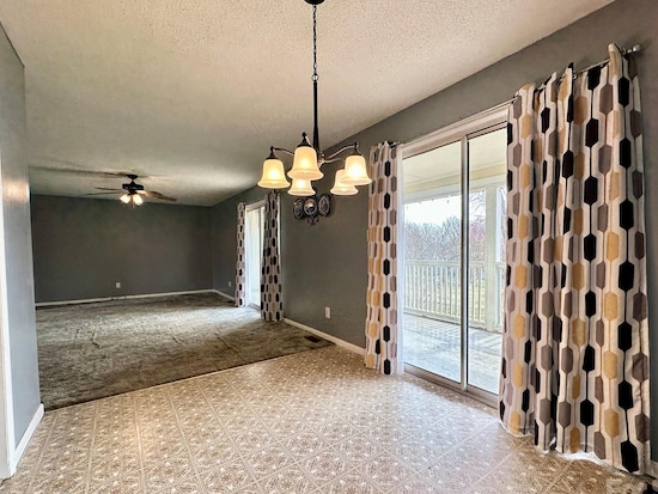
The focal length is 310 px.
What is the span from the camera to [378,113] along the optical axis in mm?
2973

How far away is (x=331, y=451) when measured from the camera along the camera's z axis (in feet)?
5.70

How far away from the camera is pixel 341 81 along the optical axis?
242 centimetres

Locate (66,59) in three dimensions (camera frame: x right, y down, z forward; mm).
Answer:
(-1690, -1210, 2210)

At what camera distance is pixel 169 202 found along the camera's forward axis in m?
8.19

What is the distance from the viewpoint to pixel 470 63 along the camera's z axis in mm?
2149

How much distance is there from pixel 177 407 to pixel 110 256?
6854 millimetres

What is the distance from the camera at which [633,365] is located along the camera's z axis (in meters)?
1.42

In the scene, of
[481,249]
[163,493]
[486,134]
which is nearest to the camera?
[163,493]

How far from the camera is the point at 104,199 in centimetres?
765

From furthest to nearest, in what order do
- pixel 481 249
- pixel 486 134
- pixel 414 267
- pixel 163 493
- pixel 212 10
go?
1. pixel 414 267
2. pixel 481 249
3. pixel 486 134
4. pixel 212 10
5. pixel 163 493

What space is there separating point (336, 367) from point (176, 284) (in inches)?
269

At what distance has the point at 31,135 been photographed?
3.64m

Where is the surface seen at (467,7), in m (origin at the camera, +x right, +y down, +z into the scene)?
(0.72, -1.24, 1.65)

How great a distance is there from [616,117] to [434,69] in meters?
1.17

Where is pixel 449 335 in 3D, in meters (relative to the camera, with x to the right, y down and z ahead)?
(1.54, 1.13, 3.85)

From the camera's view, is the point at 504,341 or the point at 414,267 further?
the point at 414,267

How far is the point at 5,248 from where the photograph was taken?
173 cm

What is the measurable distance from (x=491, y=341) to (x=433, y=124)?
2.63 m

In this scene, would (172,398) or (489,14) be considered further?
(172,398)

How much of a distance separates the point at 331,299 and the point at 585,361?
2.68 m

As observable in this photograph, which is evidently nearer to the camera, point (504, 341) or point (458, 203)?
point (504, 341)

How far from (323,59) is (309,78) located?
0.89ft
